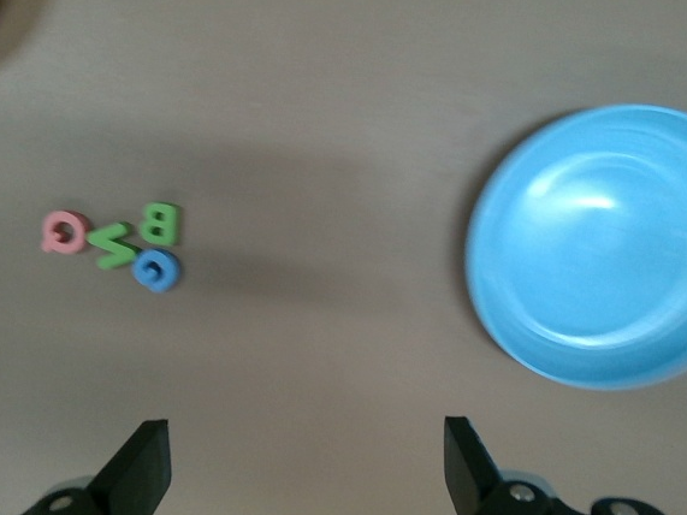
Query: How far from the camera would you say point 437,480 is (cm)?
Result: 38.7
Query: How distant is point 359,124 from the blue plate located at 605,249 (cm)?
Result: 20.0
Query: How distant is point 593,403 from point 437,480 (cm)?
Result: 14.0
Query: What's the 3D distance point 183,324 to point 546,67 (cm)?
Result: 32.7
